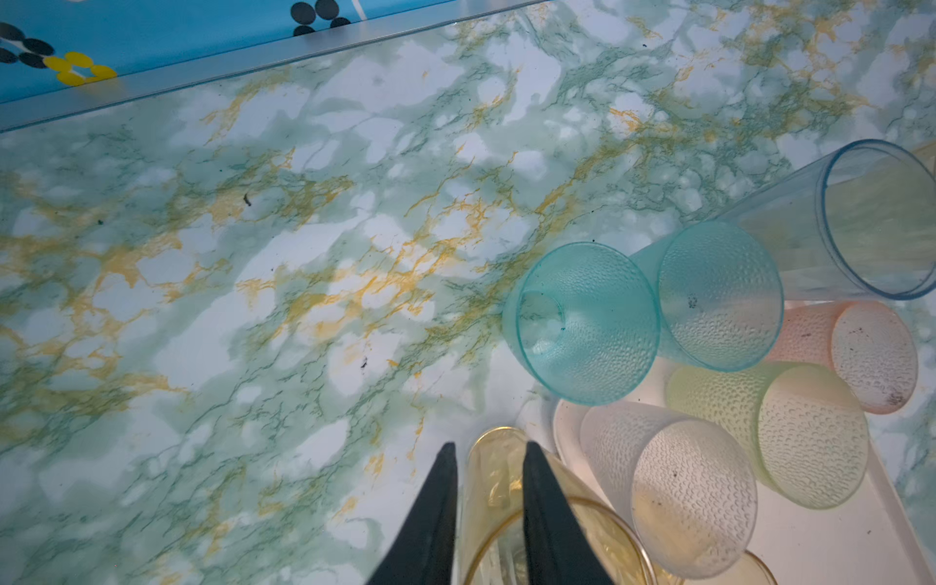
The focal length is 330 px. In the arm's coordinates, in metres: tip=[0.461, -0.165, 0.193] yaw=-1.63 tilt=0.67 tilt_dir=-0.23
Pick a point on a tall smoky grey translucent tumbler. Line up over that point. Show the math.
Tall smoky grey translucent tumbler: at (810, 220)
Where the gripper would land: (455, 382)
Gap right in the picture ≈ 0.180 m
Gap up in the picture ≈ 0.089 m
Picture right, in the arm's axes = (cos(yaw), sin(yaw)) = (cos(-1.63), sin(-1.63)) = (-0.059, -0.998)
Picture up, in the arm's axes = (-sin(yaw), cos(yaw)) = (0.998, -0.059)
Move = gap right × picture right + gap up × picture up = 0.180 × (-0.059, -0.998) + 0.089 × (0.998, -0.059) = (0.078, -0.185) m
New position = tip + move = (0.461, -0.165) + (0.078, -0.185) = (0.539, -0.350) m
Distance to move = √(0.078² + (-0.185)²) = 0.201 m
Lined up to begin with (within 0.02 m)? 0.201 ≥ 0.02, so no
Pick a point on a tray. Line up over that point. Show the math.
Tray: at (853, 543)
Where the gripper would land: (455, 382)
Gap right in the picture ≈ 0.352 m
Gap up in the picture ≈ -0.138 m
Picture right, in the arm's axes = (cos(yaw), sin(yaw)) = (cos(-1.63), sin(-1.63)) = (-0.059, -0.998)
Picture up, in the arm's axes = (-sin(yaw), cos(yaw)) = (0.998, -0.059)
Move = gap right × picture right + gap up × picture up = 0.352 × (-0.059, -0.998) + (-0.138) × (0.998, -0.059) = (-0.158, -0.343) m
New position = tip + move = (0.461, -0.165) + (-0.158, -0.343) = (0.303, -0.508) m
Distance to move = √((-0.158)² + (-0.343)²) = 0.378 m
Lined up to begin with (within 0.02 m)? 0.378 ≥ 0.02, so no
